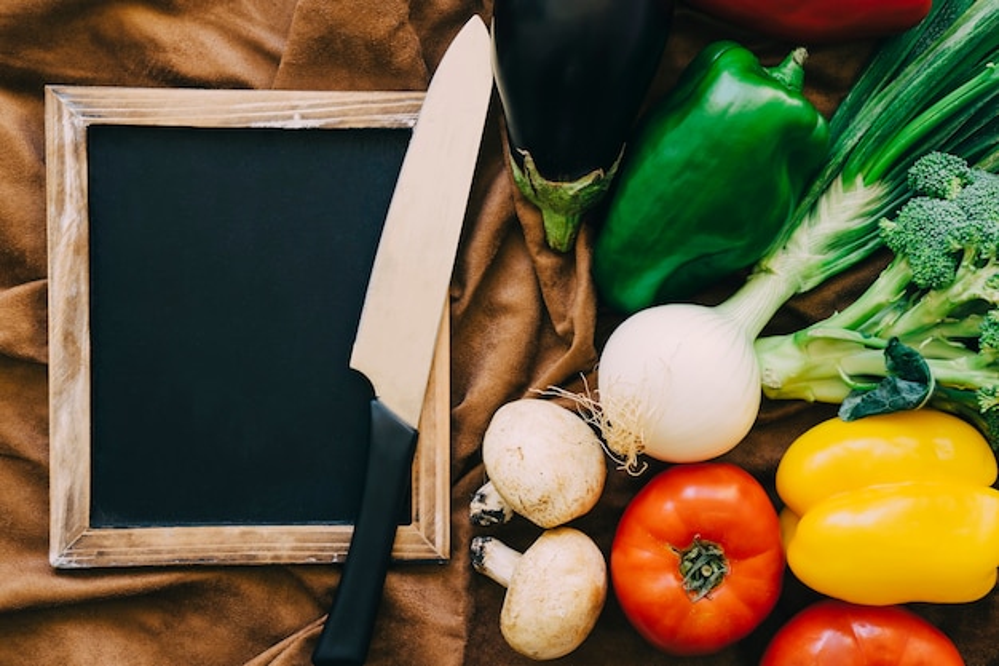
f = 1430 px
Q1. The yellow bell pepper near (881, 455) — real length, in centimeters?
A1. 8.6 cm

Q2. What would a ruler say the green bell pepper near (709, 179) is, lengthwise, in centimeters?
A2. 13.1 cm

Q3. Do you know how wide the white onion is, in centimeters?
A3. 6.8 cm

Q4. Can you estimate how wide the white mushroom near (546, 590) actually is, in centimeters?
A4. 4.8 cm

Q5. Find the true width of the broccoli floret near (939, 174). (in centimeters)
A5. 2.6 cm

